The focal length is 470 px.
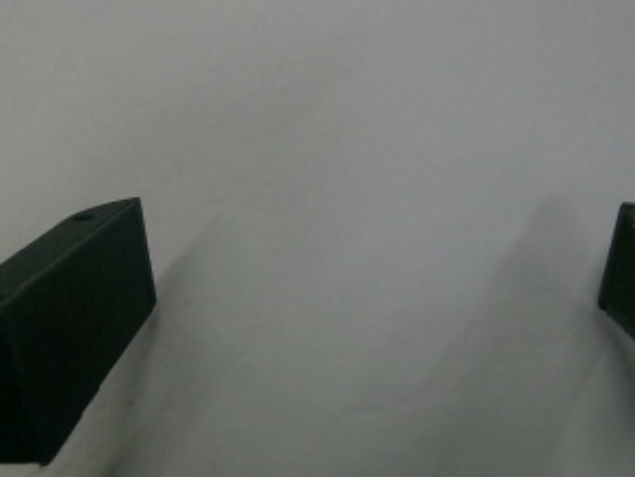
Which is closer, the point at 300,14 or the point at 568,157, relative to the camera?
the point at 568,157

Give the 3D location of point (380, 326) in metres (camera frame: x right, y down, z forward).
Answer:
(0.014, 0.019, 0.100)

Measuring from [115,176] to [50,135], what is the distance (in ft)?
0.074

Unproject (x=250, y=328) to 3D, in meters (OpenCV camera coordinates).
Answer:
(-0.014, 0.019, 0.101)

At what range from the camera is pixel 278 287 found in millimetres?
105

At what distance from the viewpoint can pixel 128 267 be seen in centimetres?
8.4

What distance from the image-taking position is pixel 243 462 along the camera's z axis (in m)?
0.091

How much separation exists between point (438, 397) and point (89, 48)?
129 millimetres

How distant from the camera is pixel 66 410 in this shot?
70 mm

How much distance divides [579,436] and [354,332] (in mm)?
49

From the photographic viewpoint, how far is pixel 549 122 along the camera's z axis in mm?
119

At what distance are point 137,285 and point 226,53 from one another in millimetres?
75

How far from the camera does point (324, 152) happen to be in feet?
0.386

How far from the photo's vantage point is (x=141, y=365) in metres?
0.100

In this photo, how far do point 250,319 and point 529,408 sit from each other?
0.197ft

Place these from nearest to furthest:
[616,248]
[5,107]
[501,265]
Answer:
[616,248] → [501,265] → [5,107]

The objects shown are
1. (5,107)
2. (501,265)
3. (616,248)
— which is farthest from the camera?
(5,107)

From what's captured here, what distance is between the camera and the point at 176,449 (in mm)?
93

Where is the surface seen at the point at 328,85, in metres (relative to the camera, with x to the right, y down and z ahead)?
(0.003, -0.041, 0.126)

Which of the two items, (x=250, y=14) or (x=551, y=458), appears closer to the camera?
(x=551, y=458)

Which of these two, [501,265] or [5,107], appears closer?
[501,265]

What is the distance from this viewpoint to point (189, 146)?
12.0 cm

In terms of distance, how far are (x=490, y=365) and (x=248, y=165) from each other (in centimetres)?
7.2
